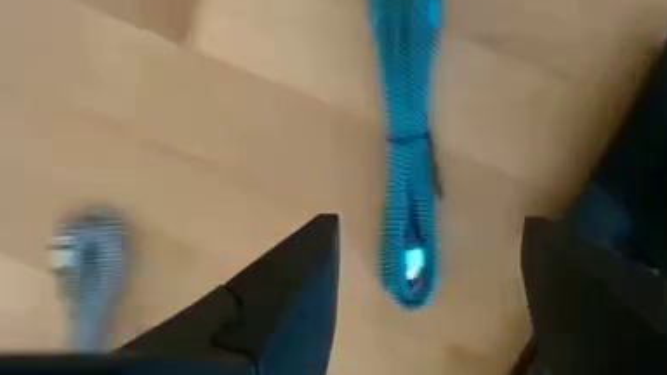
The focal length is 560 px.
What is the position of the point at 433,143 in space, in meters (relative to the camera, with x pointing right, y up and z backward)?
(0.042, 0.019, -0.231)

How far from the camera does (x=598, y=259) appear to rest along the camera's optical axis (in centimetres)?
8.3

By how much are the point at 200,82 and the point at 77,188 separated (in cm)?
8.6

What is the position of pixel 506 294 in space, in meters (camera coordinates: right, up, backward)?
(0.080, -0.049, -0.258)

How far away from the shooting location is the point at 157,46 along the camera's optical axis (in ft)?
0.781

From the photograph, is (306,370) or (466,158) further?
(466,158)

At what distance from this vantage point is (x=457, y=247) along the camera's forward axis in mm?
253

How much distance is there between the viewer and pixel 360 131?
237mm

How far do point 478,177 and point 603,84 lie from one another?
6.3 cm

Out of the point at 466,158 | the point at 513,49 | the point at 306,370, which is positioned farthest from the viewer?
the point at 466,158

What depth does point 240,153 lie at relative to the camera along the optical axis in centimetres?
25.3

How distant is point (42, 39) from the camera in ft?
0.810

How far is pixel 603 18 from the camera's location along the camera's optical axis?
0.651 feet

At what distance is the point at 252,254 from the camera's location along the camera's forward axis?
0.275m

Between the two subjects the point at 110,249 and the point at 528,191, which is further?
the point at 110,249

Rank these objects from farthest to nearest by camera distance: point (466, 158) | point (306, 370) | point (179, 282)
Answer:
point (179, 282) → point (466, 158) → point (306, 370)

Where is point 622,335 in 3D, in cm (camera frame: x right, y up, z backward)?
(3.7, -1.9, -7.0)

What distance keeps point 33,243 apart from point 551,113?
0.255 metres

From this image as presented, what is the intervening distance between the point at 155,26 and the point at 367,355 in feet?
0.601

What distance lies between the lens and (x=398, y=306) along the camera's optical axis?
0.895 ft

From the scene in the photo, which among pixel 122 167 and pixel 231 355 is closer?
pixel 231 355

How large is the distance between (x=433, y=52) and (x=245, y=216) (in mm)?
116

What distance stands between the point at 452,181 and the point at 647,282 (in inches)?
6.46
